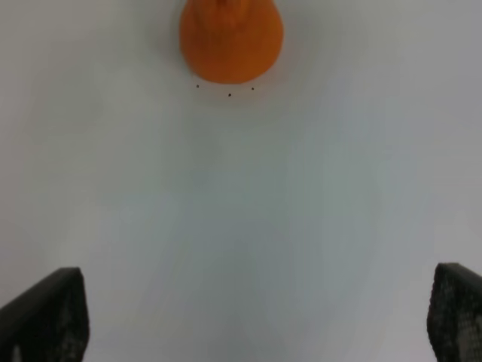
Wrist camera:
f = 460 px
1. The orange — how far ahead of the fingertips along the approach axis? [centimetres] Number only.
26.5
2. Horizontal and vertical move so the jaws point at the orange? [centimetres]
left: 0.4 and up: 3.9
